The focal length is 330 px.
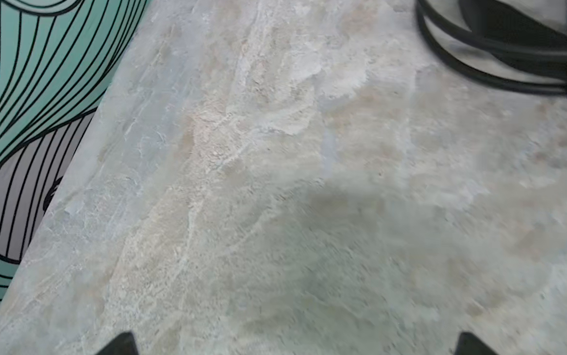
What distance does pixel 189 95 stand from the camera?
27.6cm

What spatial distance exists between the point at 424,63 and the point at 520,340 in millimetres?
166

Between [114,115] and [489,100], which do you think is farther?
[114,115]

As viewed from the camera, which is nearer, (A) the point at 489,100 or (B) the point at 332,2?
(A) the point at 489,100

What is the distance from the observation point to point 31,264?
0.836 feet

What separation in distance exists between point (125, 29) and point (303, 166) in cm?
28.8

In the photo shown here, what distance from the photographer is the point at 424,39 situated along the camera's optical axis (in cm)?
23.5

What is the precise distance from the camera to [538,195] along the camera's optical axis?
18.0 cm

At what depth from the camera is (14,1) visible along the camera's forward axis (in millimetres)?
273

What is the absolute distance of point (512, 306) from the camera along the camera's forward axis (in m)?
0.166

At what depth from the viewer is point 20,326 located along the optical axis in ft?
0.781

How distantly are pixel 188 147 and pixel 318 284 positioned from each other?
13.8 centimetres

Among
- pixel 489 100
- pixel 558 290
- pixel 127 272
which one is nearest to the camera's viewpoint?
pixel 558 290

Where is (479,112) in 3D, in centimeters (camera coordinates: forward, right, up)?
(20.5, 12.7, 3.9)

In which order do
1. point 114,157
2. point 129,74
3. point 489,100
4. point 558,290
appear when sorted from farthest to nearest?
point 129,74 > point 114,157 > point 489,100 > point 558,290

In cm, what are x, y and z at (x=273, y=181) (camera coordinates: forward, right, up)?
(22.6, -0.7, -0.2)

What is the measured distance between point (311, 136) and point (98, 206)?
6.75 inches

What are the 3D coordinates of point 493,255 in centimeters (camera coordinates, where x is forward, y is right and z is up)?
(17.6, 11.5, -3.9)

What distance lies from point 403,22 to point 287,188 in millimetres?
152

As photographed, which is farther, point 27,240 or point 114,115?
point 27,240

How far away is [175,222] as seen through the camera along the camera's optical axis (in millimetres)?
236

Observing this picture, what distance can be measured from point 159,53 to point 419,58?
0.750ft

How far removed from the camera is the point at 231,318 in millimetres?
202
